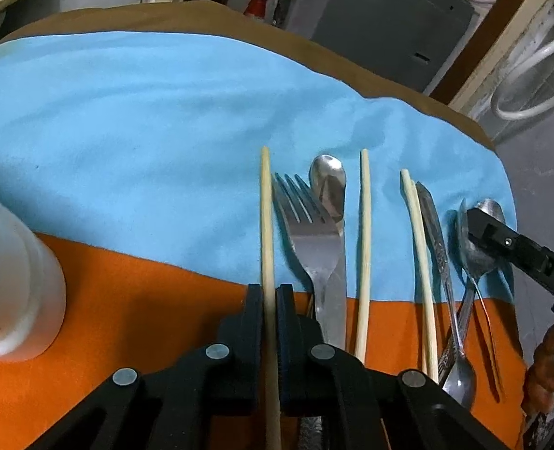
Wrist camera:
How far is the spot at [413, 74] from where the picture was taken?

Roughly 884 millimetres.

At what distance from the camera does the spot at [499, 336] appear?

157 millimetres from the camera.

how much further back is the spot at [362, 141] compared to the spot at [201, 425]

The spot at [362, 141] is 125 millimetres farther back.

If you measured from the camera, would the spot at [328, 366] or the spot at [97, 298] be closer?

Pretty sure it's the spot at [328, 366].

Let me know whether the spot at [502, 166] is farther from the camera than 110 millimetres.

Yes

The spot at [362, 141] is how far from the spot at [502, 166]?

approx 171 millimetres

